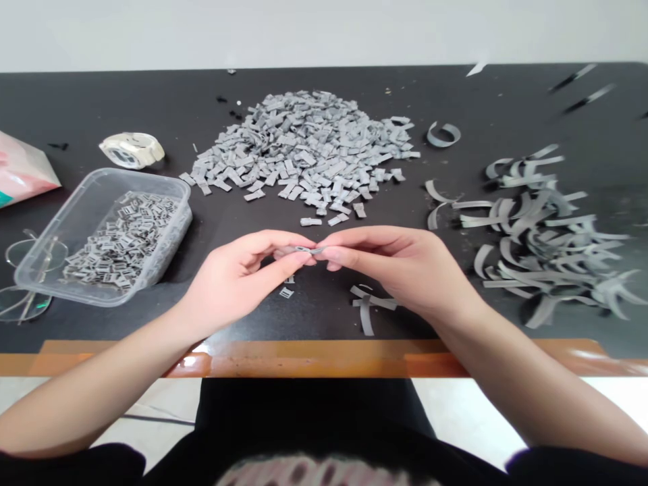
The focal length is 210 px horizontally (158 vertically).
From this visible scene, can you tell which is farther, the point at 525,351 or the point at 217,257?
the point at 525,351

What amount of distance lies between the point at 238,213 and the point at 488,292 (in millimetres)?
320

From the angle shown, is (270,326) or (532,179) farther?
(532,179)

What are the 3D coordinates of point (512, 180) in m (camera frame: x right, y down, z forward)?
(0.239, -0.108, 0.330)

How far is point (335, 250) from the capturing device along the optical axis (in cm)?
16.6

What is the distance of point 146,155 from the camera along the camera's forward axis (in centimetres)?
23.1

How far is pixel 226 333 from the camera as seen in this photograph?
0.692 ft

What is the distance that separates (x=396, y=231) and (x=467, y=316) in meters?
0.088

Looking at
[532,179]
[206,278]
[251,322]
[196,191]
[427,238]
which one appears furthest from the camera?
[532,179]

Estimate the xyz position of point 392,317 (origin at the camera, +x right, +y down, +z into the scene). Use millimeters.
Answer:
(73, 110, 255)

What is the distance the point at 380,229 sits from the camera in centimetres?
16.7

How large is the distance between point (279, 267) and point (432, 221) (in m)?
0.224

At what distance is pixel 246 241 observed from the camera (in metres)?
0.147

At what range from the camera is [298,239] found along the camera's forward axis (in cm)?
16.5

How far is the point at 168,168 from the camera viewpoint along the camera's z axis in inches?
10.64

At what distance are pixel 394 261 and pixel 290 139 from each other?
25.0cm

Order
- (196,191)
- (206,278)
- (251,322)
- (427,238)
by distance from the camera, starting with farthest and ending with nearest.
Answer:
(196,191) > (251,322) > (427,238) > (206,278)

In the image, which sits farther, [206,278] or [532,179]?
[532,179]

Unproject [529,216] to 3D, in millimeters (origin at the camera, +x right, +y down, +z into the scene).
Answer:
(245, -43, 316)

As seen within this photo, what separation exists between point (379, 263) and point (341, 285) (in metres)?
0.104

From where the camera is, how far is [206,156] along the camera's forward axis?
0.269m

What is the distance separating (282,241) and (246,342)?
0.522 ft

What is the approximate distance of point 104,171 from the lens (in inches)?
6.93
